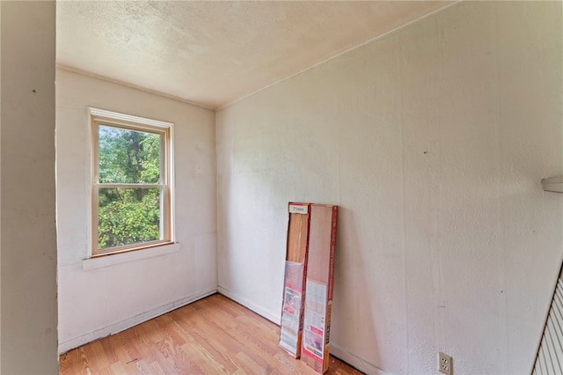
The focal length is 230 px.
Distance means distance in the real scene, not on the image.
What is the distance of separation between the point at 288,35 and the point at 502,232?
6.01 feet

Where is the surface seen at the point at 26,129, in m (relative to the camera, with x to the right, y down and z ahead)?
(-0.53, -0.12, 0.49)

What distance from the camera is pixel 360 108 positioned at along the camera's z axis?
1.81m

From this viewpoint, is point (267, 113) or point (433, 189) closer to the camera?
point (433, 189)

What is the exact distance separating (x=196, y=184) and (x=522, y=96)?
300 cm

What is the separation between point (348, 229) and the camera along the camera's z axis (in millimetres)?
1885

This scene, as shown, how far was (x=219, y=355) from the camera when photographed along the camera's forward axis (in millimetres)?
1991

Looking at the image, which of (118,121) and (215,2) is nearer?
(215,2)

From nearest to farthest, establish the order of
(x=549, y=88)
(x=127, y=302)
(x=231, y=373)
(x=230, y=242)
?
1. (x=549, y=88)
2. (x=231, y=373)
3. (x=127, y=302)
4. (x=230, y=242)

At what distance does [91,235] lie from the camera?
221 cm

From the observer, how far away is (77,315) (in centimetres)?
211

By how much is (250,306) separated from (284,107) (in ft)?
7.46

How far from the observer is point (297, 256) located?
7.06ft

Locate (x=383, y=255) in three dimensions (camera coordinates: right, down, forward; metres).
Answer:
(0.74, 0.50, 1.69)

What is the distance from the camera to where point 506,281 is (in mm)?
1269

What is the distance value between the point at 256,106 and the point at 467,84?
1910mm

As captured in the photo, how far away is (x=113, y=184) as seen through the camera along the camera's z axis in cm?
241

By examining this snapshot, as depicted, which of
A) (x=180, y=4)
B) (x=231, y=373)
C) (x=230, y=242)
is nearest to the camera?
(x=180, y=4)

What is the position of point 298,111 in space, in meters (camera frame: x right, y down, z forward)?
(0.16, -0.73, 2.23)

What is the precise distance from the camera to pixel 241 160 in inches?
112

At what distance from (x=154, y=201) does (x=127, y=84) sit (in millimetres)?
1283

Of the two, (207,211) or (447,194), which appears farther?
(207,211)

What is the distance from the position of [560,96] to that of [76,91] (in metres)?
3.44
